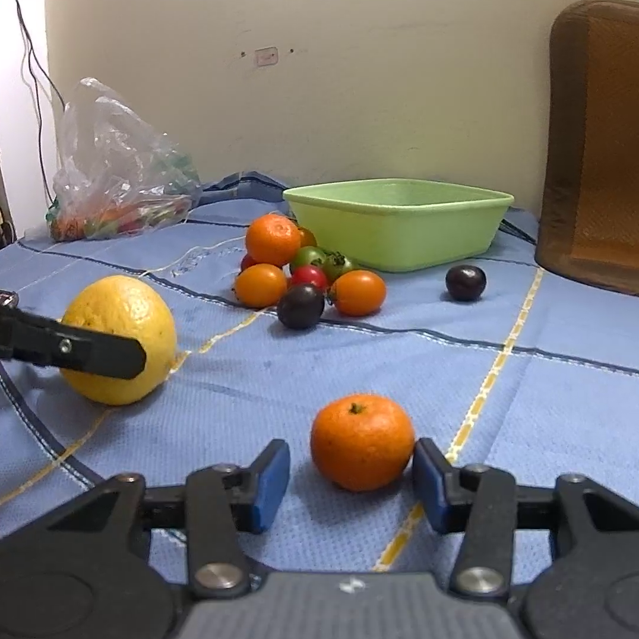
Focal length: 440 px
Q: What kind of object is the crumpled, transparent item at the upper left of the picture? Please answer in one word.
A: Bag
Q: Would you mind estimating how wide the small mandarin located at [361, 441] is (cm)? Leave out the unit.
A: 3.2
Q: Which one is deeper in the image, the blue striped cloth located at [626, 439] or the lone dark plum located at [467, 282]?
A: lone dark plum
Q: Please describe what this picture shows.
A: The picture shows a robotic gripper positioned around a small orange fruit on a blue cloth, with a yellow fruit held by another dark gripper at the left, and a pile of small colourful produce, a green container and a plastic bag further back.
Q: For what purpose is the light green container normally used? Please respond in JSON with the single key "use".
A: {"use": "holding or storing items"}
